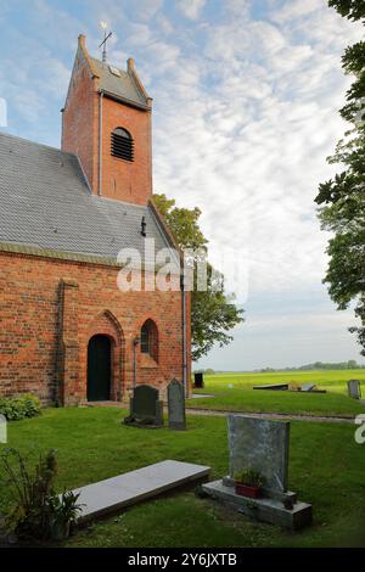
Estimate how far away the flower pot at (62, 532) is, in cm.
500.4
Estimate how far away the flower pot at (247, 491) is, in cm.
595.5
